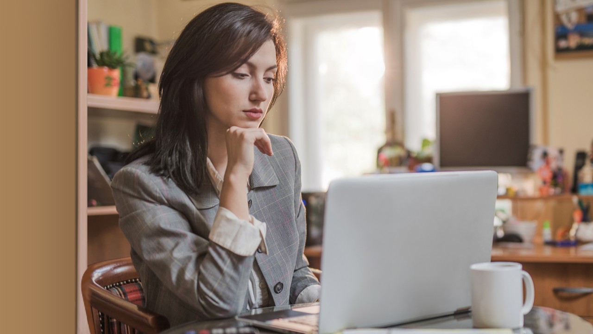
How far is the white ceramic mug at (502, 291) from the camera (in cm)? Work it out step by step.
Endpoints: (502, 262), (502, 328)
Real span ≈ 9.3 cm
Span in pixels = 328 - 262 = 66 px
Focal length ≈ 590 px
Depth = focal length * real span / span in pixels = 590 * 9.3 / 66 = 83.1 cm
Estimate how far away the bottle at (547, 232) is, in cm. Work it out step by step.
Endpoints: (546, 220), (547, 242)
Real span ≈ 9.4 cm
Span in pixels = sqrt((547 - 546)^2 + (242 - 220)^2) = 22 px
Depth = focal length * real span / span in pixels = 590 * 9.4 / 22 = 252.1 cm
